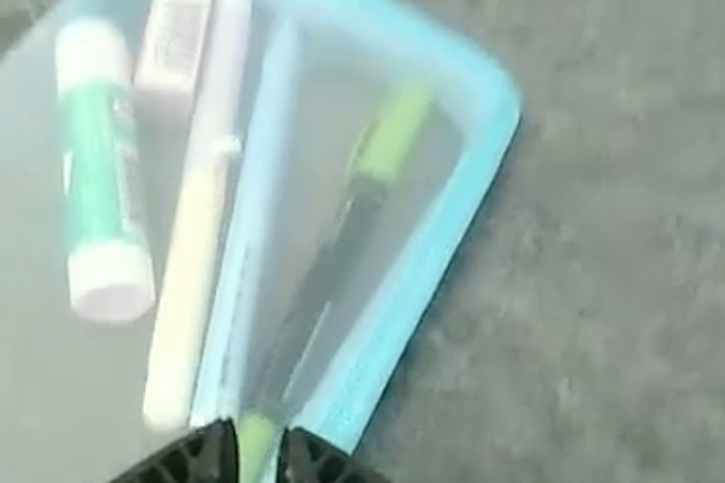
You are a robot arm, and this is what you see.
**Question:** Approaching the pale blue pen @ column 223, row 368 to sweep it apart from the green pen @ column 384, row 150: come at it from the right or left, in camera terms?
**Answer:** right

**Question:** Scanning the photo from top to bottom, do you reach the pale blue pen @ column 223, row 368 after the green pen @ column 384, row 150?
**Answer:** yes

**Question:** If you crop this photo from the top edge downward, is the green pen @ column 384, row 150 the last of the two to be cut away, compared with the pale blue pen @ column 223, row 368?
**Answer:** no

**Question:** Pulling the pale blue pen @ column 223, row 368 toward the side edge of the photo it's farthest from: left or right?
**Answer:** right

